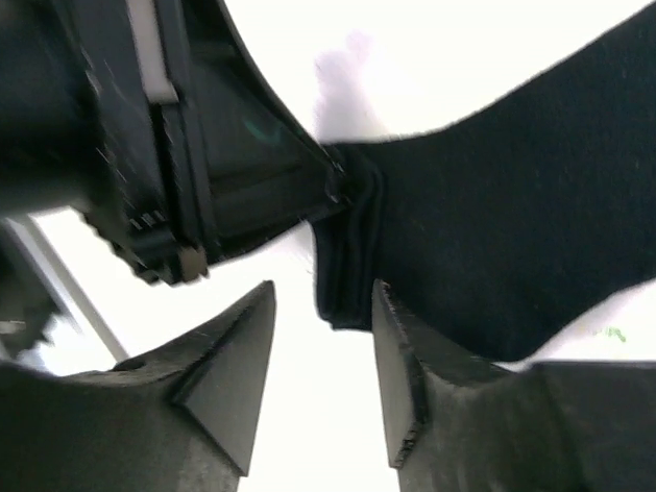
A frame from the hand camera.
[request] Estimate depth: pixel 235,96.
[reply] Around 12.5 cm.
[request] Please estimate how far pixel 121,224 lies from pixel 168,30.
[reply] Around 4.5 cm.
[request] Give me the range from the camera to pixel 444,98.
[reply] Around 16.3 cm.
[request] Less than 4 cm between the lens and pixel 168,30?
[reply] No.
